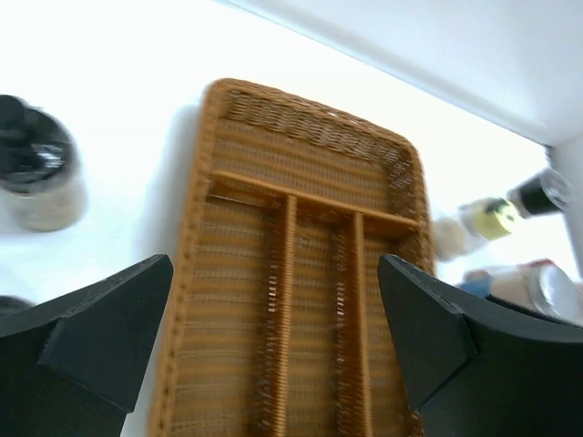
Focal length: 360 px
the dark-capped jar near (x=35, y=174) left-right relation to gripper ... left
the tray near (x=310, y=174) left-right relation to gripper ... right
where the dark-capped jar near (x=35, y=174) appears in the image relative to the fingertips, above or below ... above
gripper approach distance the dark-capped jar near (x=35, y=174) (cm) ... 9
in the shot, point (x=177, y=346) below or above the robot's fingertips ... below
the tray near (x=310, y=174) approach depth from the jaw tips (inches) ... 10
